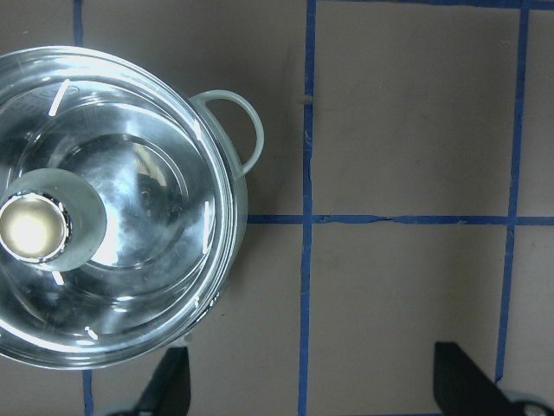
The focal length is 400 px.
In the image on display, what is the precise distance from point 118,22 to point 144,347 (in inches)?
12.58

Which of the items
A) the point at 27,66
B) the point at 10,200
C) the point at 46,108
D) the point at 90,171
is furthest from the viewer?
the point at 90,171

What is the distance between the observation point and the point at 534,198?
45.1cm

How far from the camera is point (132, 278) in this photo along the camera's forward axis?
1.221 ft

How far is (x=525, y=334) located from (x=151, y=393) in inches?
19.17

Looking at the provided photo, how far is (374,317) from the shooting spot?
1.491 feet

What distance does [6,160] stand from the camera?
13.26 inches

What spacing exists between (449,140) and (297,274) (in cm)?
22.3

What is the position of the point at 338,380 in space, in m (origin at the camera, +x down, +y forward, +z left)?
(0.202, 0.460, -0.065)

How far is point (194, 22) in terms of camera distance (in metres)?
0.413

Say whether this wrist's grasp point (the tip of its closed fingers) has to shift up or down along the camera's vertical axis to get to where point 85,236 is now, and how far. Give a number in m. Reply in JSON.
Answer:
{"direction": "up", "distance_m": 0.040}

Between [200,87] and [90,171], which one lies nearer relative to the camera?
[90,171]

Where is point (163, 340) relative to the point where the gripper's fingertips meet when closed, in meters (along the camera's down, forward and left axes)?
(0.045, 0.153, 0.104)

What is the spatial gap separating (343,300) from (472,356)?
169 mm

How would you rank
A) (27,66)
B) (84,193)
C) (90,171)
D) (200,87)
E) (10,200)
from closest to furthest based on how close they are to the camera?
(10,200) → (84,193) → (27,66) → (90,171) → (200,87)

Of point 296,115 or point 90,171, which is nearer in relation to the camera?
point 90,171

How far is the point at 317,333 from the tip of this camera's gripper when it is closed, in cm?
30.7

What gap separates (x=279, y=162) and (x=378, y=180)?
4.37 inches

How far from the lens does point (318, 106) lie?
428 millimetres

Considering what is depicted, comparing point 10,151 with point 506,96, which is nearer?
point 10,151

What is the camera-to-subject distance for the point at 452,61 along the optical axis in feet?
1.413

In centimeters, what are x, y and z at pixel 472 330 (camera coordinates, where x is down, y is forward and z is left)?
(14.5, 46.2, -22.0)

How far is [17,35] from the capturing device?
0.405 meters

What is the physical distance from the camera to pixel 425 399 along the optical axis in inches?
18.42

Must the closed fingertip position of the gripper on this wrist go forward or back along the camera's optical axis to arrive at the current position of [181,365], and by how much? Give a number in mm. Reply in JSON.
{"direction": "back", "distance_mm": 26}

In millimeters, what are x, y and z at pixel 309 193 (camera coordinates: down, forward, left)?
(-13, 437, -30)

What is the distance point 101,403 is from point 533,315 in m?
0.505
